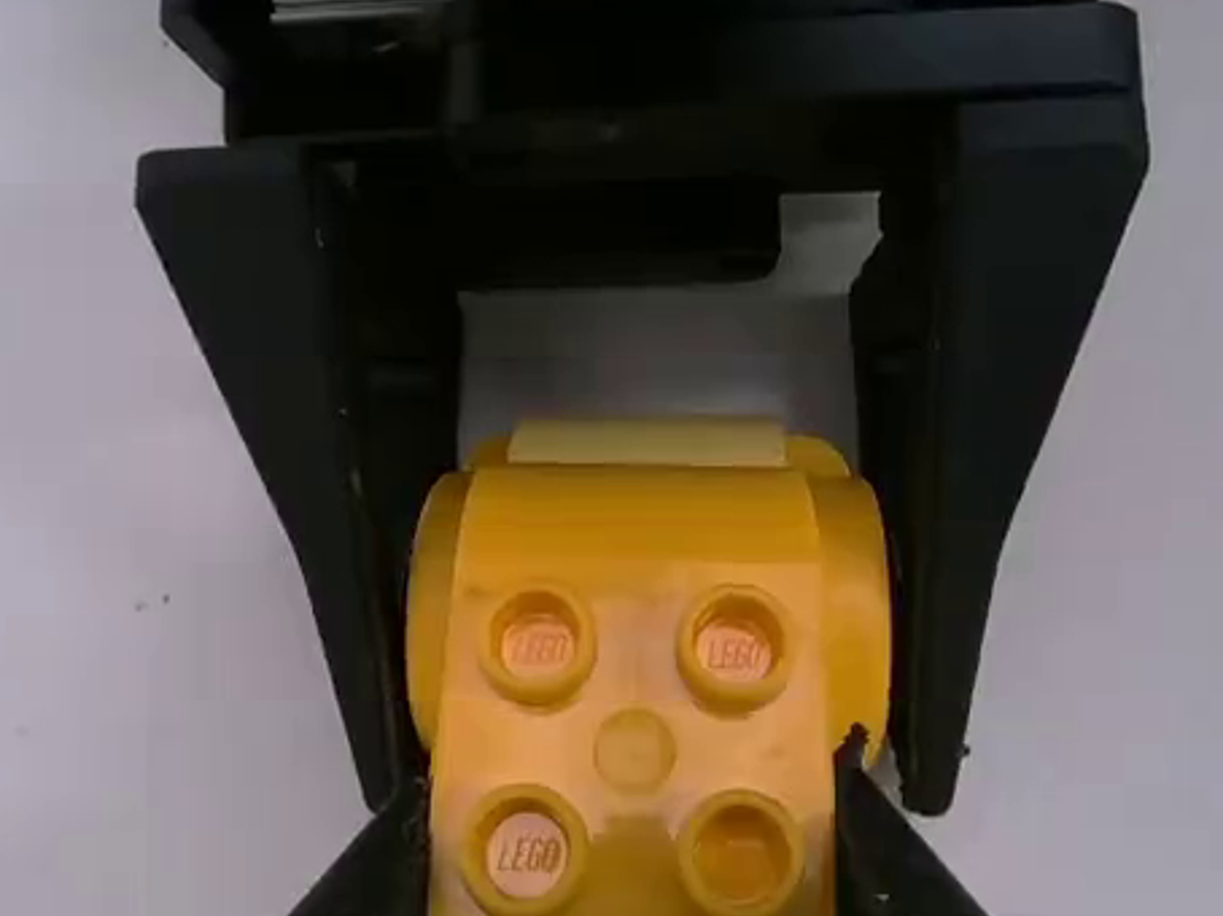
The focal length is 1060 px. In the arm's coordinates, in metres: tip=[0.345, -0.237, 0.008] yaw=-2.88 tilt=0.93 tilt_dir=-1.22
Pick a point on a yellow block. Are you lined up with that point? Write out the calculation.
Yellow block: pixel (647, 642)
Spot straight below the gripper: (631, 833)
Offset right in the picture ≈ 0.004 m
Offset up in the picture ≈ 0.014 m
Picture right, in the arm's axes = (cos(yaw), sin(yaw)) = (cos(-2.88), sin(-2.88)) = (-0.966, -0.259)
Picture up, in the arm's axes = (-sin(yaw), cos(yaw)) = (0.259, -0.966)
Move = offset right × picture right + offset up × picture up = 0.004 × (-0.966, -0.259) + 0.014 × (0.259, -0.966) = (0.000, -0.015) m
New position = tip + move = (0.345, -0.237) + (0.000, -0.015) = (0.345, -0.252) m
Distance to move = √(0.000² + (-0.015)²) = 0.015 m
Lined up (within 0.02 m)? 0.015 < 0.02, so yes
